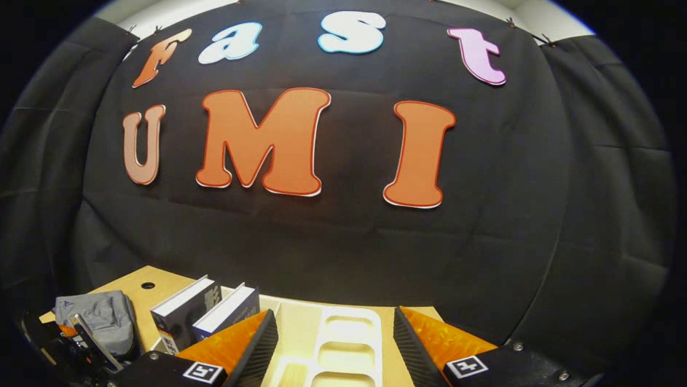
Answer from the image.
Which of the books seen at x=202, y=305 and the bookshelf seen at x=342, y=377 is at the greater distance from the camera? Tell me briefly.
the books
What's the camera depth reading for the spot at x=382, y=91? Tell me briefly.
53.2cm, roughly.
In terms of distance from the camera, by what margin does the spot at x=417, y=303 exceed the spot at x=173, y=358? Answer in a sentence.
It's 59.4cm farther away.
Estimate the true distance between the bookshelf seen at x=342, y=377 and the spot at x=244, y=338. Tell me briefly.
Looks like 23.4cm.
